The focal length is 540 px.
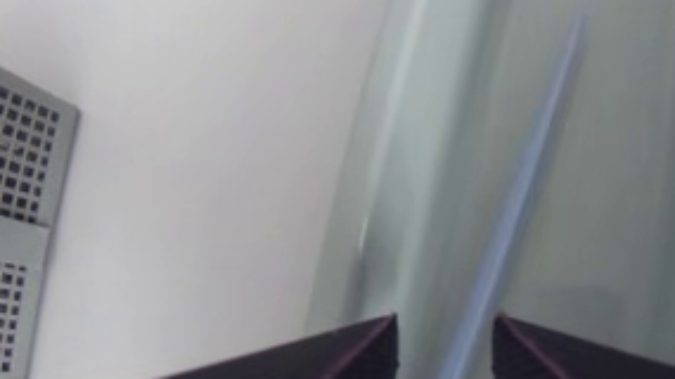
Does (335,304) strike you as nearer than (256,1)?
Yes

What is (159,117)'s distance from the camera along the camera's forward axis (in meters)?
0.226

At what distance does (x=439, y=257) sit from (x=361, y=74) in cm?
7.2

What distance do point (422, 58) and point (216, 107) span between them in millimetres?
111

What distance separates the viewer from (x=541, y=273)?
0.143m

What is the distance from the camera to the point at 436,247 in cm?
15.3

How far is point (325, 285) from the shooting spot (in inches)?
4.81

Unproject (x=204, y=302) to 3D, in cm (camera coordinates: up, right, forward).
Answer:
(-4.1, -5.0, 19.3)

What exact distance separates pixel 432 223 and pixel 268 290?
0.213 feet

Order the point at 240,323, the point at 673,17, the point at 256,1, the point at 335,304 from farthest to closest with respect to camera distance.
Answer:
the point at 256,1, the point at 240,323, the point at 673,17, the point at 335,304

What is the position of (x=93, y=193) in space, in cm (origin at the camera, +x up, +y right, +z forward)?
(-0.2, -11.5, 23.5)

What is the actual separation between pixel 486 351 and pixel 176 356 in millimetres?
116

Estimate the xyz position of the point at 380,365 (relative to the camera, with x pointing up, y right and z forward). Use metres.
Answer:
(-0.030, 0.007, 0.089)

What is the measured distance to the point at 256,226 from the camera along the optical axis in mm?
190

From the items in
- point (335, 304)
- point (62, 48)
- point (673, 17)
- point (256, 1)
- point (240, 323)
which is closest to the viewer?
point (335, 304)

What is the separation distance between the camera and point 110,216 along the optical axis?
8.89 inches

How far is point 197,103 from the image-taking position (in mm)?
218

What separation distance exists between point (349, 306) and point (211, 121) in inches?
4.68

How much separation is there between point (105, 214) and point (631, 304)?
210 millimetres

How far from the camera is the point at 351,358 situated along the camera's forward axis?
7.4cm

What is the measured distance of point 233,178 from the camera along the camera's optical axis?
0.656 feet

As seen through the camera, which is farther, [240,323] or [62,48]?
[62,48]
